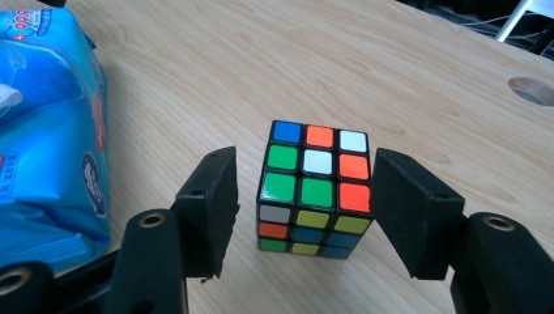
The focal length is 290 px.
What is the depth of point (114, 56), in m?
0.29
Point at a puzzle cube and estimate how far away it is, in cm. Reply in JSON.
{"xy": [316, 187], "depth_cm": 13.6}
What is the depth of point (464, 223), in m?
0.07
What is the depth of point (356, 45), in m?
0.34
